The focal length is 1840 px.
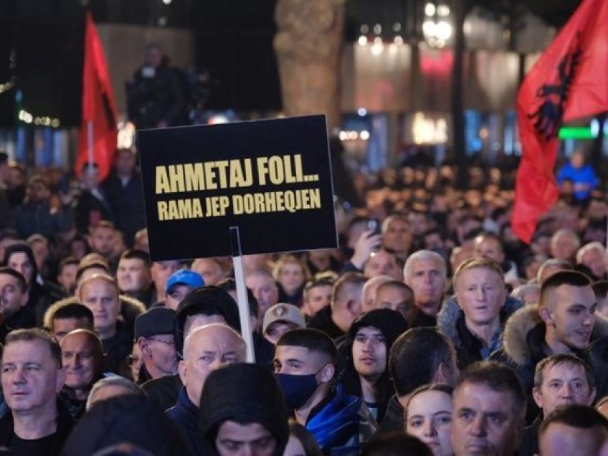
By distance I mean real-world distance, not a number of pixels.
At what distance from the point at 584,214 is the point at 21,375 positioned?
64.2 ft

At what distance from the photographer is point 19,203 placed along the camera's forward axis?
20.8 m

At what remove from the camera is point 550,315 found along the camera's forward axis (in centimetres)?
977

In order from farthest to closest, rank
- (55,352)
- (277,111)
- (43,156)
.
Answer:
(277,111) > (43,156) > (55,352)

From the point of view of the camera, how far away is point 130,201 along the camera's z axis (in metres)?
20.3

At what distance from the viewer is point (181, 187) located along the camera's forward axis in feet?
28.8

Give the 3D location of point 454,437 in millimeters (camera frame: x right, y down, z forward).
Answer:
(550, 761, 6699)

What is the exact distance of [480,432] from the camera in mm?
6633

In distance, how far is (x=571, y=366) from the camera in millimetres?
8164

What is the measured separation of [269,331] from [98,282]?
4.91ft

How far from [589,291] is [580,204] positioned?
1935 centimetres

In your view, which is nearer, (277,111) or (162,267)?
(162,267)

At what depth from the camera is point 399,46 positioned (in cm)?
4528

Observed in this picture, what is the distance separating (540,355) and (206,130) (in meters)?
2.23

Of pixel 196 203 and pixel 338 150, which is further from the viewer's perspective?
pixel 338 150

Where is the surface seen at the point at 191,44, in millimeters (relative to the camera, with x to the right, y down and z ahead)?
(-2129, -3476, 34906)

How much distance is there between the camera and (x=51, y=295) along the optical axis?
14.1m

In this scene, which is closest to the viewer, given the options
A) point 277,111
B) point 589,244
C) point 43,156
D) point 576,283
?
point 576,283

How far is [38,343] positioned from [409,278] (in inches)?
213

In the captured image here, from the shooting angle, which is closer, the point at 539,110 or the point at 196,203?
the point at 196,203

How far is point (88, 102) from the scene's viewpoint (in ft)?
65.7

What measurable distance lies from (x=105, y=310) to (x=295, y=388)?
370 cm

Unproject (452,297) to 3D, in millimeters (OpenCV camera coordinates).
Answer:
(907, 426, 11219)
